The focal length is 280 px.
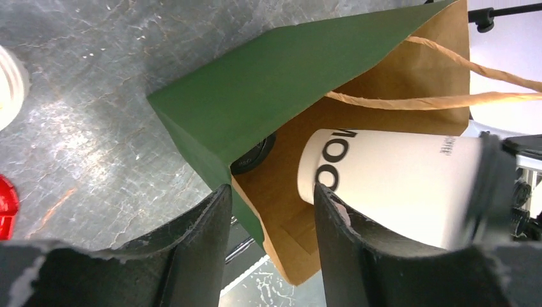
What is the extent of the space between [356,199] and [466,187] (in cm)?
5.9

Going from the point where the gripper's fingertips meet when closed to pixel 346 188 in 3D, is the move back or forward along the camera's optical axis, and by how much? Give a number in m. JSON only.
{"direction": "forward", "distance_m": 0.030}

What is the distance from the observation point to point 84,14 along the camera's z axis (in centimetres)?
30.0

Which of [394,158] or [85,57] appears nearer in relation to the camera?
[394,158]

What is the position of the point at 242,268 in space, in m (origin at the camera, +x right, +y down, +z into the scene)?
(-0.060, 0.208, 0.500)

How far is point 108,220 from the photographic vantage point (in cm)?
36.8

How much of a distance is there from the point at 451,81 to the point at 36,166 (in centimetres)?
44.6

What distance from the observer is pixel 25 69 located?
0.28 metres

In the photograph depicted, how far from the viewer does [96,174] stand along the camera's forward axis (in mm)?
347

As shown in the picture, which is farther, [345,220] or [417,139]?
[417,139]

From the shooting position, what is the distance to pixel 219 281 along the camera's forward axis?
0.11 metres

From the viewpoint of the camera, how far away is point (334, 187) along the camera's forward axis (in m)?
0.19

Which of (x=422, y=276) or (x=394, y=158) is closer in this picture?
(x=422, y=276)

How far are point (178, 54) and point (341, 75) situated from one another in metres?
0.27

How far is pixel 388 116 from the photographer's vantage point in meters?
0.31

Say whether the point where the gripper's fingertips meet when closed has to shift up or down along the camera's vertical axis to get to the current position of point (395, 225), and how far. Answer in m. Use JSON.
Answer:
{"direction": "down", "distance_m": 0.022}

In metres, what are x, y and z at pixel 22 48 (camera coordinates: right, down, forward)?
(-0.261, -0.109, 0.283)

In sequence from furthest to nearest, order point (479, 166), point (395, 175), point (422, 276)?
point (395, 175)
point (479, 166)
point (422, 276)

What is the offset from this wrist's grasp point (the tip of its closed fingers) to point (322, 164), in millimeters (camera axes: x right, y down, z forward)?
(35, -12, 47)

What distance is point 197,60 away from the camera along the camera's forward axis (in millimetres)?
372

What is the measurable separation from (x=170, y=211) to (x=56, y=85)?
0.21 m

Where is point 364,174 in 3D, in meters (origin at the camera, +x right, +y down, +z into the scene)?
(0.056, 0.013, 0.175)

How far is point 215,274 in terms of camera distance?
10.5cm

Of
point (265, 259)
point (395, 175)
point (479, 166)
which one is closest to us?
point (479, 166)

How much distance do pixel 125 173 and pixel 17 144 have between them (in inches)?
4.40

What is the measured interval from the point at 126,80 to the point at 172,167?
0.13m

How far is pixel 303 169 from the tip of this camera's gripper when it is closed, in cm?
6.2
